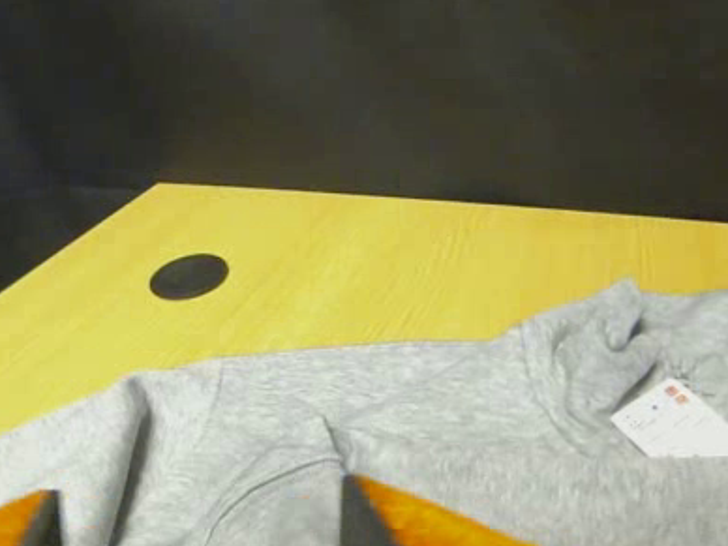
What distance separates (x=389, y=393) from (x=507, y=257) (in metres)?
0.156

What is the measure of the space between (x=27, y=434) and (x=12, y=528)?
0.155m

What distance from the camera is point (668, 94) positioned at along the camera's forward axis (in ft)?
1.141

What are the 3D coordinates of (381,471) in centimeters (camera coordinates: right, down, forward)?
(1.1, 8.7, 22.5)

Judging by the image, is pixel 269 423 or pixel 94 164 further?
pixel 94 164

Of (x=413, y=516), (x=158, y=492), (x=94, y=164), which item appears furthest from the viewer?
(x=94, y=164)

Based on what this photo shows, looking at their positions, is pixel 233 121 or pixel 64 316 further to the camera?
pixel 233 121

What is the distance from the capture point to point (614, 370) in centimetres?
24.6

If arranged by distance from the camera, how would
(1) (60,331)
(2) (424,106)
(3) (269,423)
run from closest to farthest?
(3) (269,423) < (1) (60,331) < (2) (424,106)

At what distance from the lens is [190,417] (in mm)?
253

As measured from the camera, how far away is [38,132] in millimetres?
548

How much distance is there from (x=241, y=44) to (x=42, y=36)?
0.218 metres

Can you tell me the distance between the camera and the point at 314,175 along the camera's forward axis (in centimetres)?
48.8

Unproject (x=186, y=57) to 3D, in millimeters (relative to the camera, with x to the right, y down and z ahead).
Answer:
(-137, -199, 446)

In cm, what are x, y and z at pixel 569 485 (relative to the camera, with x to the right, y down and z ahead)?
(8.3, 9.0, 20.8)

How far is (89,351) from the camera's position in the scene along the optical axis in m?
0.335

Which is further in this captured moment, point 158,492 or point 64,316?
point 64,316

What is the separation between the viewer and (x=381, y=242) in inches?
16.39

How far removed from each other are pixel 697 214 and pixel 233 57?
37.8 cm

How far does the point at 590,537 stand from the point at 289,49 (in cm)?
39.6

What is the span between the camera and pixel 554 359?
0.268m

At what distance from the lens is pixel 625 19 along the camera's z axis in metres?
0.327

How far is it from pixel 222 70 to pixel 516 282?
0.290 m
